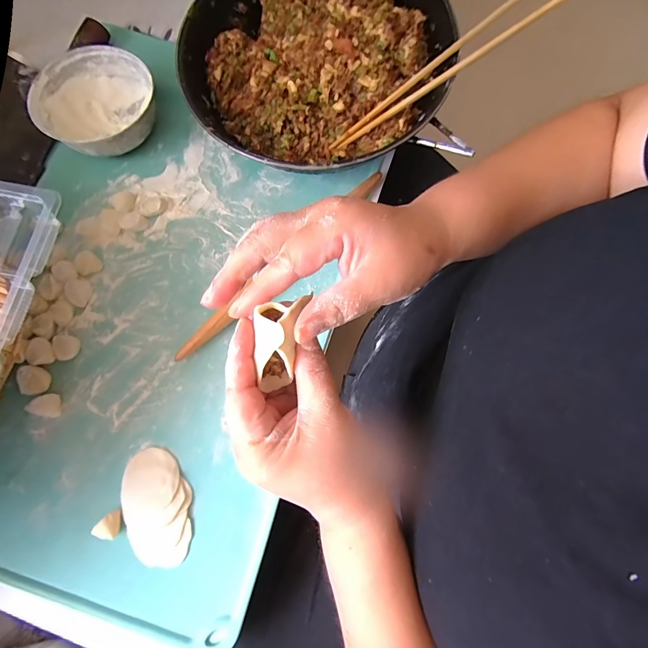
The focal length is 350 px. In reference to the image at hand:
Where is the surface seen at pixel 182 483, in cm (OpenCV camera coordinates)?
(-14.8, 16.6, 37.0)

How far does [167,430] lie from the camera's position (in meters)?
0.388

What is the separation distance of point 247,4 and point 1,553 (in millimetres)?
700

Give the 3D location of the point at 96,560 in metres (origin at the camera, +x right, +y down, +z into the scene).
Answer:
(-0.229, 0.237, 0.356)

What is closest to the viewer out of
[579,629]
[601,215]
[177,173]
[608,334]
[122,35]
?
[579,629]

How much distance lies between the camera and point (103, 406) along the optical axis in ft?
1.292

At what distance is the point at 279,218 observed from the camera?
19.6 cm

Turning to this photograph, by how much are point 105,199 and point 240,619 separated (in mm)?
509

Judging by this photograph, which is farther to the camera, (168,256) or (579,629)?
(168,256)

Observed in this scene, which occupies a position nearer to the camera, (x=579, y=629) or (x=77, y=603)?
(x=579, y=629)

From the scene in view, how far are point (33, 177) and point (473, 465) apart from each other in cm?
61.9

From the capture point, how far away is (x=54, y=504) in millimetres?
373

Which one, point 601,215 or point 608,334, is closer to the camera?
point 608,334

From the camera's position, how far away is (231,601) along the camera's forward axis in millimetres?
349

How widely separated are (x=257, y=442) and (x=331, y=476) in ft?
0.136

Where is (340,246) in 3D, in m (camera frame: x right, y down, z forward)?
(0.009, -0.040, 0.184)

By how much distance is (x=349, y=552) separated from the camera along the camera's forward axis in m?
0.192

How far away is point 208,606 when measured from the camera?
1.136ft

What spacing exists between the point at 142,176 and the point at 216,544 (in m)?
0.451

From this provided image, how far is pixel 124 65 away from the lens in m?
0.464

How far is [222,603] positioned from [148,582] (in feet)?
0.251

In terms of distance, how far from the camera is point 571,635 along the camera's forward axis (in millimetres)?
132

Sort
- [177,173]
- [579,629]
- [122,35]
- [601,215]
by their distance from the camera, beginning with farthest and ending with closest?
[122,35], [177,173], [601,215], [579,629]
